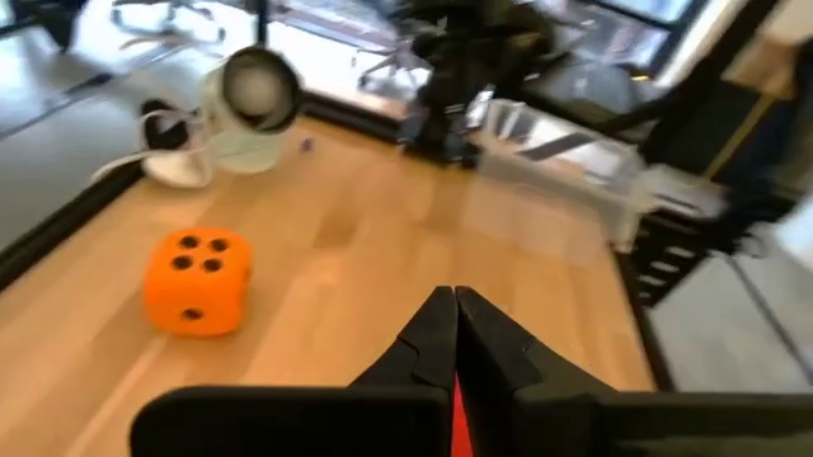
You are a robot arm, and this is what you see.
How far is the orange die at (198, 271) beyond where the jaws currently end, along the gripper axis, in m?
Still 0.219 metres.
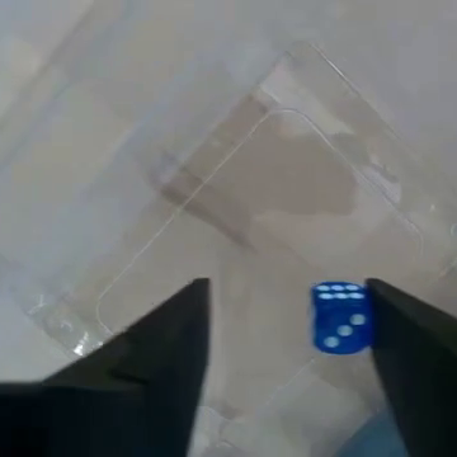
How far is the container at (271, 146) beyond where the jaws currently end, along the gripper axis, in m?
Still 0.106 metres.
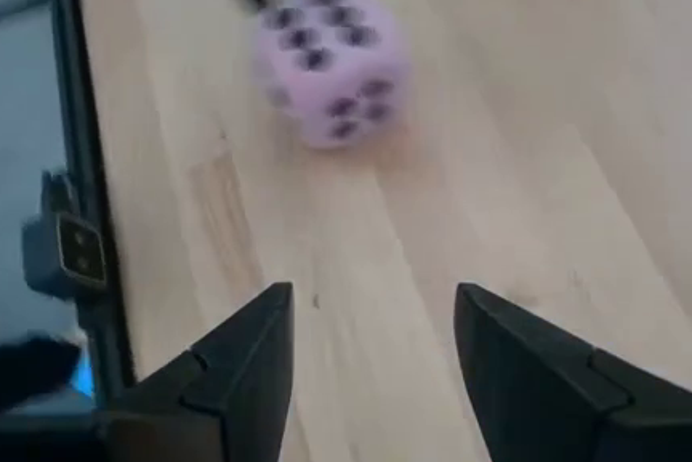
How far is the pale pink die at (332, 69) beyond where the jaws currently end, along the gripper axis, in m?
Still 0.217 metres.
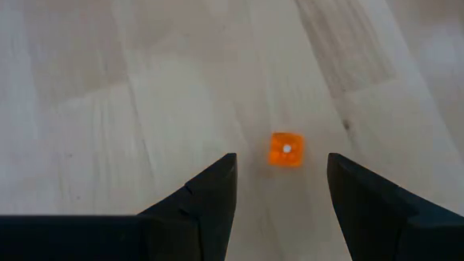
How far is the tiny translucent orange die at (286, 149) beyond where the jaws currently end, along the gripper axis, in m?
Still 0.026 metres.
